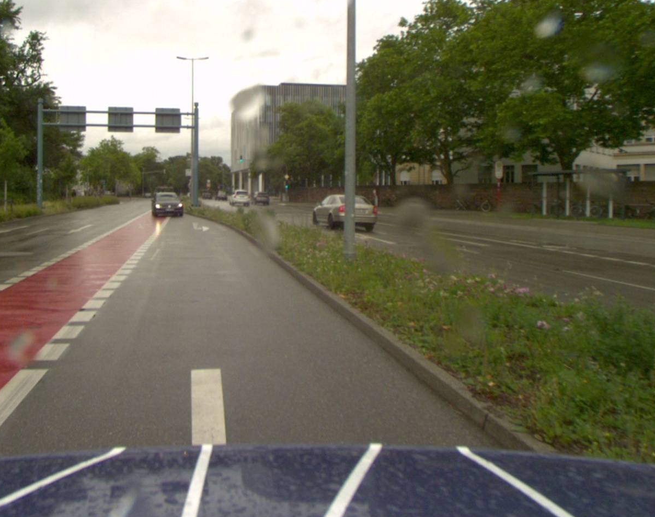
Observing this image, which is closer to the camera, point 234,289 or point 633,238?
point 234,289

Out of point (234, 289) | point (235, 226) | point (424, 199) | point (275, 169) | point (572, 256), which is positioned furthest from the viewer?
point (275, 169)

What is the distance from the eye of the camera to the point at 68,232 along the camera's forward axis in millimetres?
19741

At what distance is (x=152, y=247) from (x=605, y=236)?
16.6 m

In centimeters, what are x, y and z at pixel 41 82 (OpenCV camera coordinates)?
(-2443, -1495, 3724)

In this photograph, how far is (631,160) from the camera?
6199 cm

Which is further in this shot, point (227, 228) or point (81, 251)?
point (227, 228)

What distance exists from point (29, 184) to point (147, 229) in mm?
29622

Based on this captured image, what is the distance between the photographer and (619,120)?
32442 millimetres

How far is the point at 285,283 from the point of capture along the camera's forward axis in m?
9.01

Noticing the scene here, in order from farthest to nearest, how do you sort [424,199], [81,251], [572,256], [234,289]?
[424,199] → [572,256] → [81,251] → [234,289]

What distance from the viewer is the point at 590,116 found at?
31904 millimetres

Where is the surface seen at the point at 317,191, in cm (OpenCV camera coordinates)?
(-185, -916, 6909)

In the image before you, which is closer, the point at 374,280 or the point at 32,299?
the point at 32,299

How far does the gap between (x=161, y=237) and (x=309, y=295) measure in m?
11.1

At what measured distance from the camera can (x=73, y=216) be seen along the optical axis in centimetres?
2880

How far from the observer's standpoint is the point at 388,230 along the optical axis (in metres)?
18.9

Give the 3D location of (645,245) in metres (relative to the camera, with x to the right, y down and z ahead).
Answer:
(10.02, -0.60, 19.52)

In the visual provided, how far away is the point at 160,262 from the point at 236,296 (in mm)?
4215

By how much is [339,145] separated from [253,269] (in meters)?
41.7

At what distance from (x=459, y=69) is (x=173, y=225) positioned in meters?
26.8

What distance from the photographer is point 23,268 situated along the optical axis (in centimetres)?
1018

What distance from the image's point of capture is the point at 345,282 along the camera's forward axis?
326 inches
